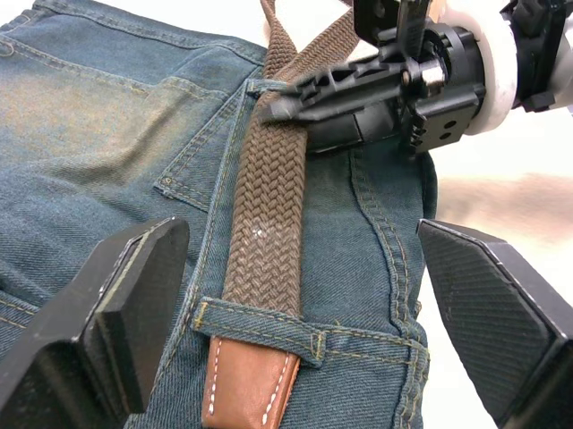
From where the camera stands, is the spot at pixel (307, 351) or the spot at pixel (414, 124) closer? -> The spot at pixel (307, 351) is closer.
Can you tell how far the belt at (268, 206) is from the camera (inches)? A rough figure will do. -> That's 7 in.
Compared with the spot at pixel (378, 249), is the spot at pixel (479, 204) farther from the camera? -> Yes
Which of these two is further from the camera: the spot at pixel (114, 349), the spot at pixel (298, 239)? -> The more distant is the spot at pixel (298, 239).
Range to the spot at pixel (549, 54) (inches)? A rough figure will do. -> That's 6 in.
